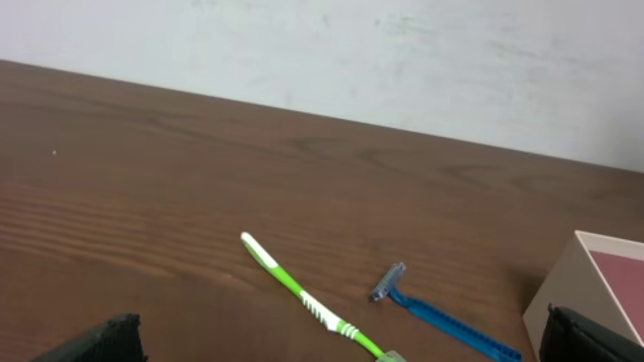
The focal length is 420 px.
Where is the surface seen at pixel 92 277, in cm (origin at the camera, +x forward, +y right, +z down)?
(31.0, -16.8, 7.1)

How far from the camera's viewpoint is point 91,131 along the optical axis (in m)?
0.486

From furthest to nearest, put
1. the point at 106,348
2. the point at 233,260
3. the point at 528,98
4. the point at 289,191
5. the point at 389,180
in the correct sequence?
the point at 528,98 → the point at 389,180 → the point at 289,191 → the point at 233,260 → the point at 106,348

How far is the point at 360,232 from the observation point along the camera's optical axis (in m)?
0.403

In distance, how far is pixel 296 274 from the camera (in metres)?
0.342

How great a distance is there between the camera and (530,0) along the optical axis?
0.519 meters

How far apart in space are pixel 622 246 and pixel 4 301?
42.9 cm

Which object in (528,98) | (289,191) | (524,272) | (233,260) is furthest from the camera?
(528,98)

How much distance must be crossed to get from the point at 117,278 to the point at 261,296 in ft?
0.351

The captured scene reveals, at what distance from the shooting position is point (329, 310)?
0.303 metres

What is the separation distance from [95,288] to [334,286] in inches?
6.90

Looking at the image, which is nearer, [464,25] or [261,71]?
[464,25]

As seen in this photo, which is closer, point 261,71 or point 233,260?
point 233,260

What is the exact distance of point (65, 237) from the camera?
0.341 meters

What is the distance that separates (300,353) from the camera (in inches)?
11.02

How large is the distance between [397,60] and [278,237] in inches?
12.68

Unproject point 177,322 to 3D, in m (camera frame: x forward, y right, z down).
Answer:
(0.288, -0.098, 0.097)

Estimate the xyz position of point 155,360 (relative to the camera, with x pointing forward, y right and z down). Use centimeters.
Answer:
(26.2, -10.3, 11.1)

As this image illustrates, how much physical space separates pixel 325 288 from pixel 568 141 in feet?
1.574

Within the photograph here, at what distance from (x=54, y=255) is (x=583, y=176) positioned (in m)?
0.640

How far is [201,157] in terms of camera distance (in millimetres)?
476

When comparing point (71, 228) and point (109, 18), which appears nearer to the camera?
point (71, 228)

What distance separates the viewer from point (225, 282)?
325 mm
